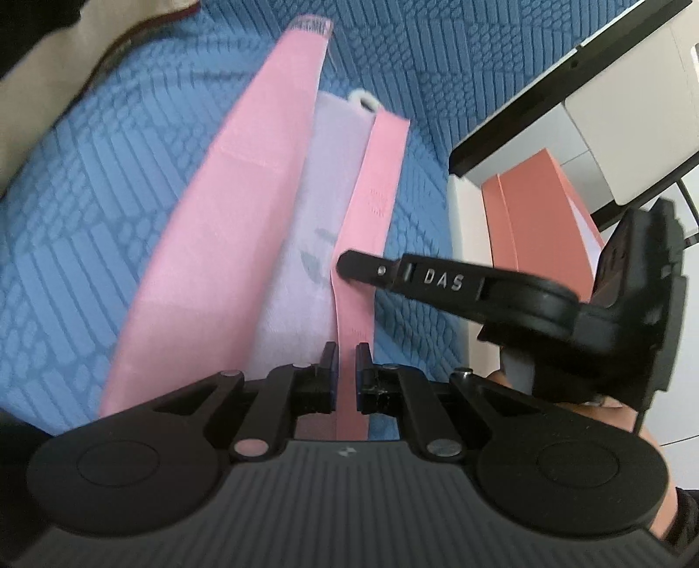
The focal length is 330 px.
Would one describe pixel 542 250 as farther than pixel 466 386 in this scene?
Yes

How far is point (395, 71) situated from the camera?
32.7cm

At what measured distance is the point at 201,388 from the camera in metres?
0.085

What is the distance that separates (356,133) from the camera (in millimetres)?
304

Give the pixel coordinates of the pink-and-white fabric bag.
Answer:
(245, 184)

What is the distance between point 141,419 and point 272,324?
129 mm

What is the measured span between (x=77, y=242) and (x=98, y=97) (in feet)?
0.408

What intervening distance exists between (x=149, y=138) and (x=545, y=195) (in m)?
0.442

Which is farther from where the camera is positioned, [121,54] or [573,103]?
[573,103]

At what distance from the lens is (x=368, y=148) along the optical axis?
297 millimetres

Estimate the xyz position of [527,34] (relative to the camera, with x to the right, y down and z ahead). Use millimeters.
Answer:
(204, -274, 250)

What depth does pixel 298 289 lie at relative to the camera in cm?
21.0

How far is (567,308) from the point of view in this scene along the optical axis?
0.115 m

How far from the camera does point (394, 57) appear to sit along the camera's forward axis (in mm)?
311

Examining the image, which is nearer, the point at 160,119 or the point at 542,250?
the point at 160,119

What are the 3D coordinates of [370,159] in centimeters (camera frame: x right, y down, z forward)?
(2.2, -11.0, 29.2)

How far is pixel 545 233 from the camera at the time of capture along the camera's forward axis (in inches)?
13.89

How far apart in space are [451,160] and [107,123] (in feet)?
1.379
